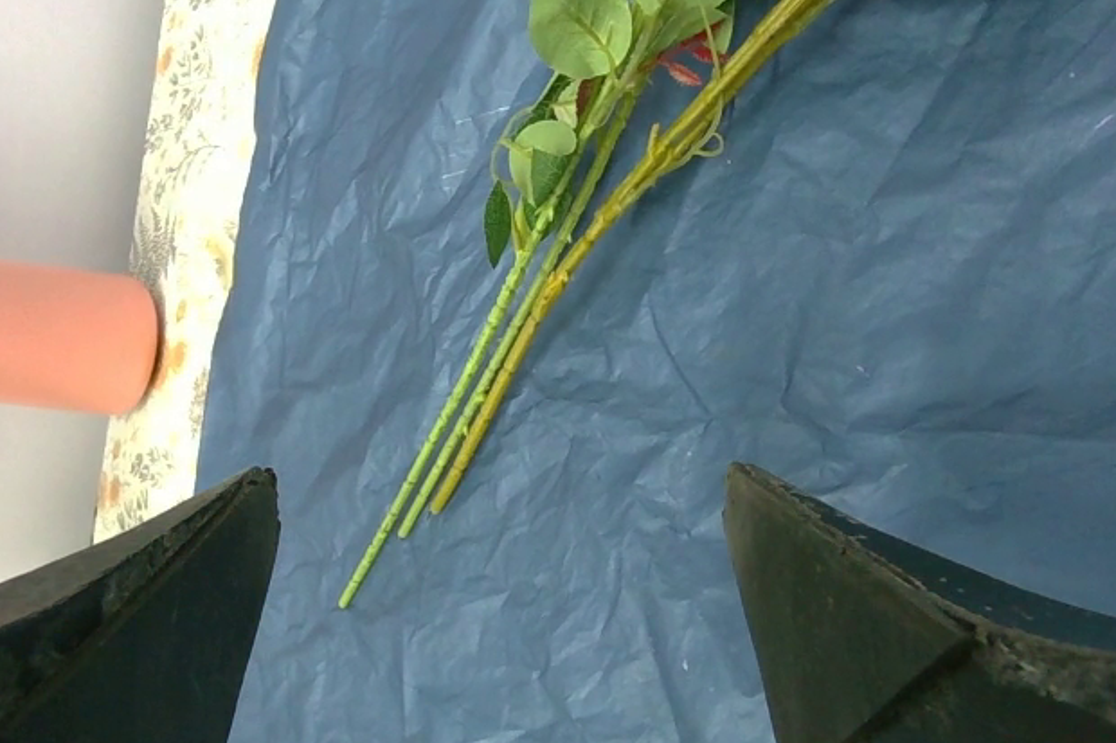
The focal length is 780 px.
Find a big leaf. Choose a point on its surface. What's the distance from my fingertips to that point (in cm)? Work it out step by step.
Where the fingertips would meet: pixel (500, 478), depth: about 14.9 cm
Big leaf: pixel (578, 15), depth: about 24.5 cm
Ahead = object depth - fingertip depth = 24.5 - 14.9 = 9.6 cm
Right of the fingertips: about 2.4 cm
Down from the fingertips: about -13.4 cm
Straight-line distance = sqrt(ahead^2 + right^2 + down^2) = sqrt(9.6^2 + 2.4^2 + (-13.4)^2) = 16.7 cm
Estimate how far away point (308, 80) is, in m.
0.48
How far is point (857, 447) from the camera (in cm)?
22.9
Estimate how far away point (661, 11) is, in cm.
24.5
